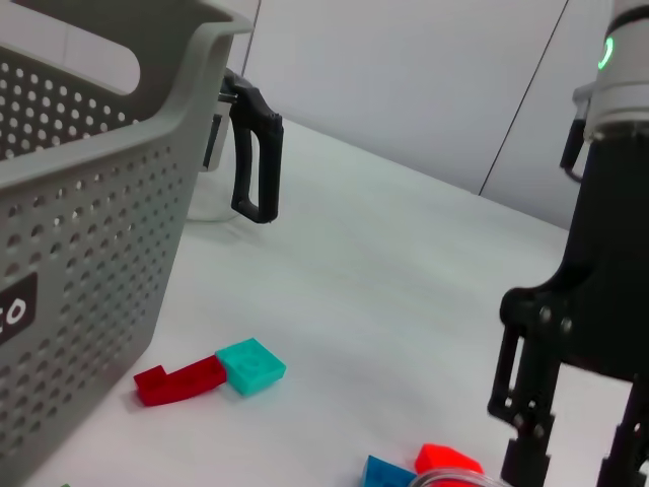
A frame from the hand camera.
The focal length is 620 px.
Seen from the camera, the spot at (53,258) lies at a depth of 0.212 metres.
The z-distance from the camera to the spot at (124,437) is 0.306 metres.
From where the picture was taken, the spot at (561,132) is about 0.824 metres away.
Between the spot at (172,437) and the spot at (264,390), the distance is 0.068 metres.
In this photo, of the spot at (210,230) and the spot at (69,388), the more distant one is the spot at (210,230).
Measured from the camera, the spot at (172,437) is 0.316 metres away.
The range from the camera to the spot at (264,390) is 0.368 metres.
